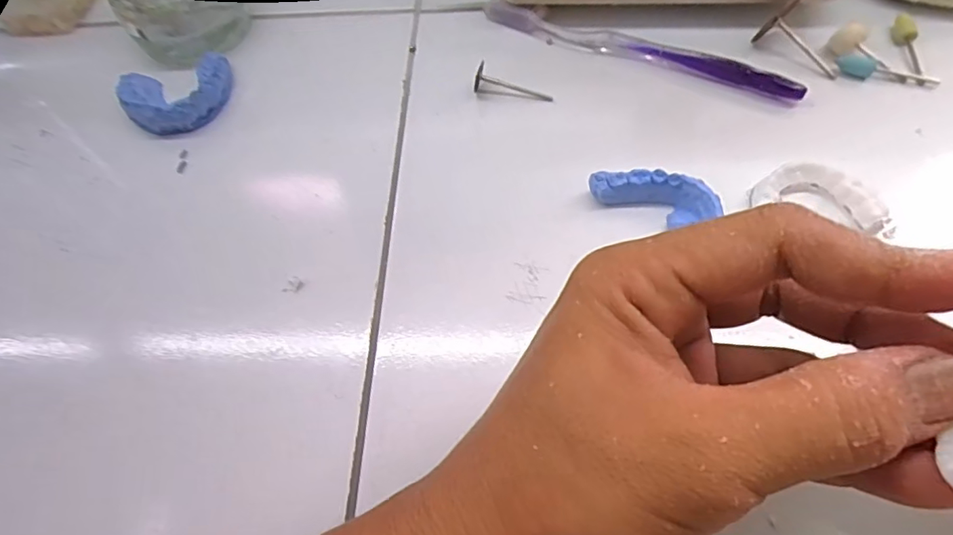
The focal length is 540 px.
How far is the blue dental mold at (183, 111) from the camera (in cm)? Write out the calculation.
Edges: (119, 104), (233, 76)
True span ≈ 6.8 cm
Span in pixels = √((233 − 119)² + (104 − 76)²) = 117 px
Distance = focal length × true span / span in pixels = 540 × 6.8 / 117 = 31.4 cm
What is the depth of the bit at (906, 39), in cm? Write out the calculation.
Edges: (908, 14), (916, 74)
True span ≈ 3.3 cm
Span in pixels = √((916 − 908)² + (74 − 14)²) = 61 px
Distance = focal length × true span / span in pixels = 540 × 3.3 / 61 = 29.2 cm
